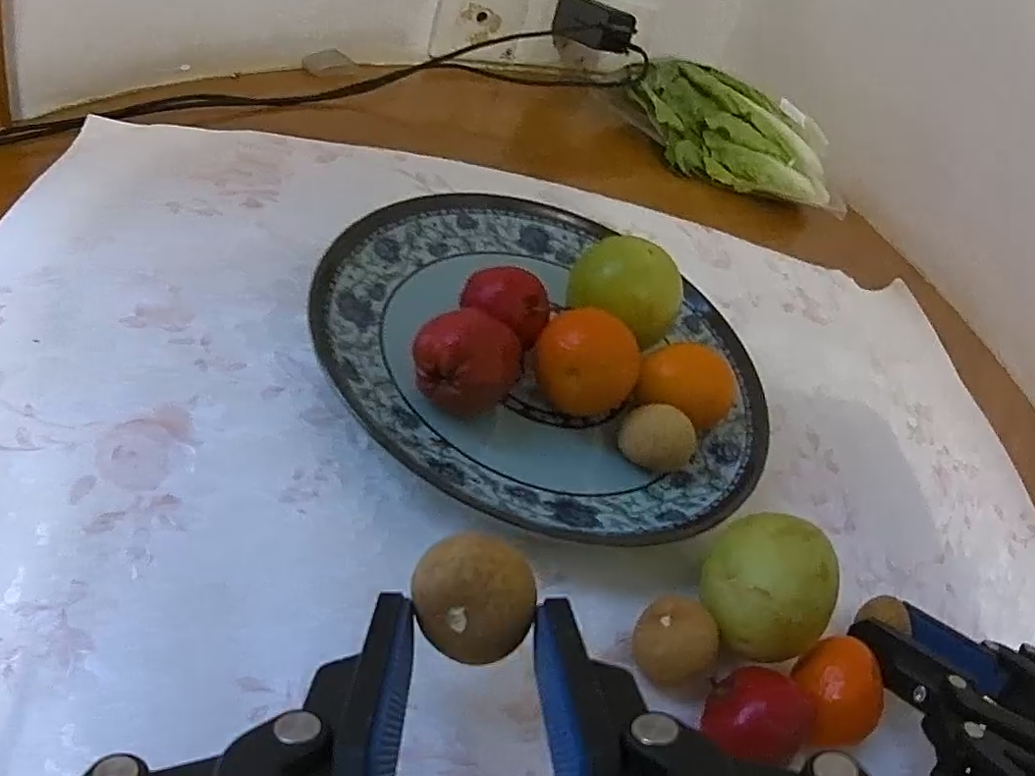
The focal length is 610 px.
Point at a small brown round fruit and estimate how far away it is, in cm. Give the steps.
Location: (475, 624)
Opposite edges: (459, 534), (493, 662)
Span in the image = sqrt((493 - 459)^2 + (662 - 534)^2) = 132 px
Physical span: about 2.7 cm
Distance = focal length * physical span / span in the image = 610 * 2.7 / 132 = 12.5 cm
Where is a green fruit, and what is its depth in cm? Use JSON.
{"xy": [626, 287], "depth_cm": 20.3}
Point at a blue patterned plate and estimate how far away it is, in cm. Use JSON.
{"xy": [552, 511], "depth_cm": 17.2}
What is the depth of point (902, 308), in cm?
36.8
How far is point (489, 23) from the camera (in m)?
0.416
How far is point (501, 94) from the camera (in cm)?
41.3
